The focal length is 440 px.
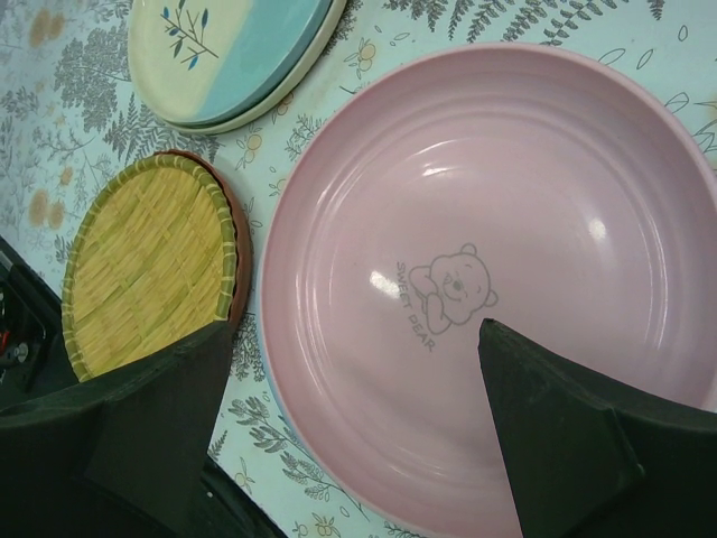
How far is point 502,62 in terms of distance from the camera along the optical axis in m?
0.178

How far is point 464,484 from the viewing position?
0.598 feet

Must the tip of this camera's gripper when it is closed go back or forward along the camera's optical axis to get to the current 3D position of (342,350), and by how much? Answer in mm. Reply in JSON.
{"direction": "forward", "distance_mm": 75}

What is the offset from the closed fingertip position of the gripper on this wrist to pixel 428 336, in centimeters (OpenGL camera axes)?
(3.3, -1.0, -5.3)

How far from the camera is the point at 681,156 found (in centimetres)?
13.7

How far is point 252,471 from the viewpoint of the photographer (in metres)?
0.264

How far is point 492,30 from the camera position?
0.717ft

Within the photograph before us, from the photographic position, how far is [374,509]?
0.604 ft

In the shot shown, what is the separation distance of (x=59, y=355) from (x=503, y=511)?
38.8 cm

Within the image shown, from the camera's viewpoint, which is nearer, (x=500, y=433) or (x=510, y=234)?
(x=500, y=433)

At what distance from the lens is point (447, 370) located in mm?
196

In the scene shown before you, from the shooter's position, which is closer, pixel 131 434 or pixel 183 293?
pixel 131 434

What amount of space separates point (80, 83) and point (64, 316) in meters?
0.246

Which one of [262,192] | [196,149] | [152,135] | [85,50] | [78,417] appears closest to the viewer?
[78,417]

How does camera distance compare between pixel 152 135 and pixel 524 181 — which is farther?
pixel 152 135

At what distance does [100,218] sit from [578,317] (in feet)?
1.111

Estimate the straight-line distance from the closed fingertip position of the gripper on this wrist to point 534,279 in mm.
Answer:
81

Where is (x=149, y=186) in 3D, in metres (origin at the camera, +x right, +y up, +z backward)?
(-0.154, 0.064, -0.321)

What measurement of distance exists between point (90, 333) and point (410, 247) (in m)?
0.261

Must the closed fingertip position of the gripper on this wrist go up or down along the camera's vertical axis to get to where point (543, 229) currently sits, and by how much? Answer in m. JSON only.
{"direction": "up", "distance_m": 0.038}

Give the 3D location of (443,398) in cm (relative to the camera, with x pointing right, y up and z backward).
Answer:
(3.7, -5.5, -19.5)

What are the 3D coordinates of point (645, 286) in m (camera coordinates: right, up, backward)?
(0.104, -0.005, -0.158)

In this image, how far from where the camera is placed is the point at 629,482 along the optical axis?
2.60 inches

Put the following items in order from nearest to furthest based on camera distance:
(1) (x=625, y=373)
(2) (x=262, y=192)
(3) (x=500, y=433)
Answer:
(3) (x=500, y=433)
(1) (x=625, y=373)
(2) (x=262, y=192)

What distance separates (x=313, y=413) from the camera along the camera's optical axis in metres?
0.217

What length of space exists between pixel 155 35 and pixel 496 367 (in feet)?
1.188

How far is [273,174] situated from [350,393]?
0.148 metres
